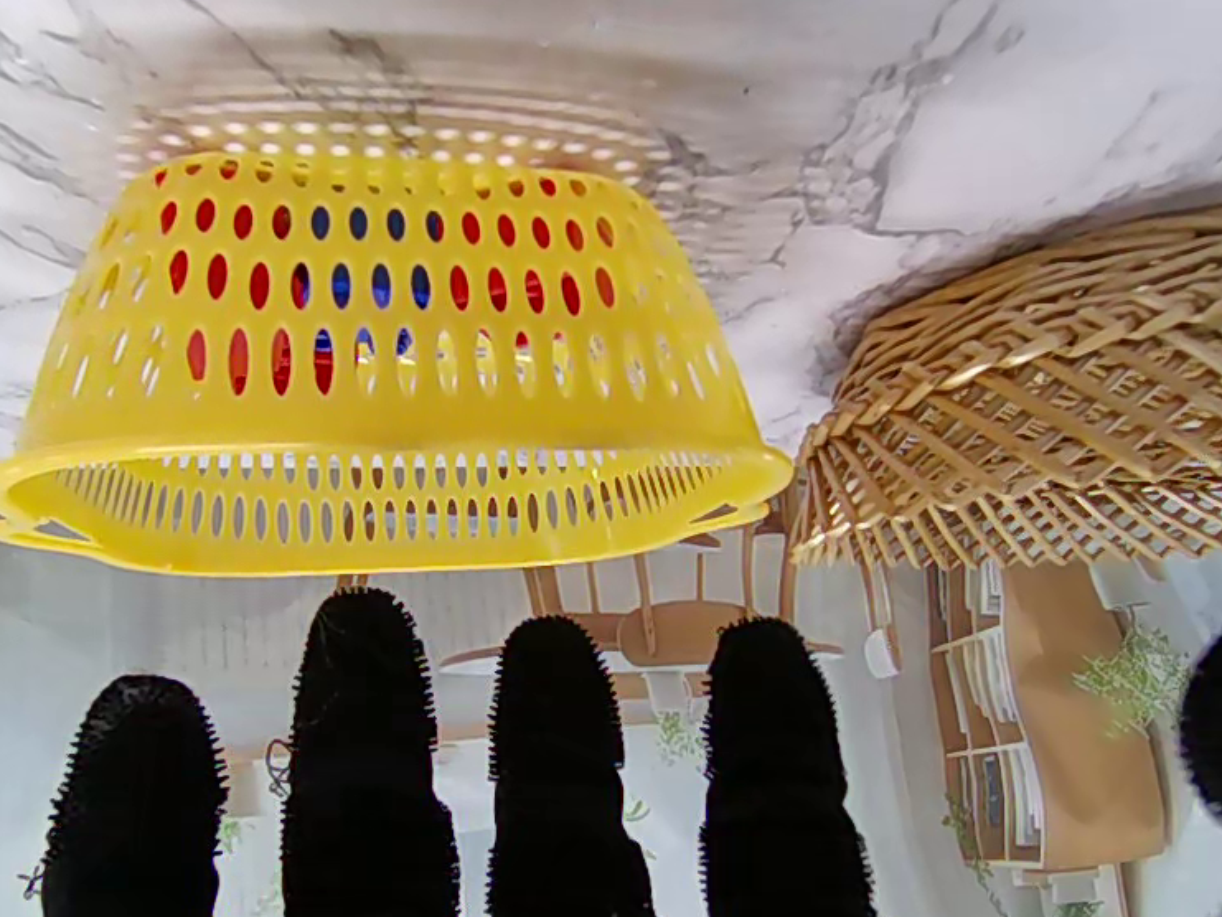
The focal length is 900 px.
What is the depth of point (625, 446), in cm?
15.8
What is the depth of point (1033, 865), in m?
0.943
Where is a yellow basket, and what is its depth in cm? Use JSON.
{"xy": [386, 373], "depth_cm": 15.3}
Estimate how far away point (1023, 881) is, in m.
0.935
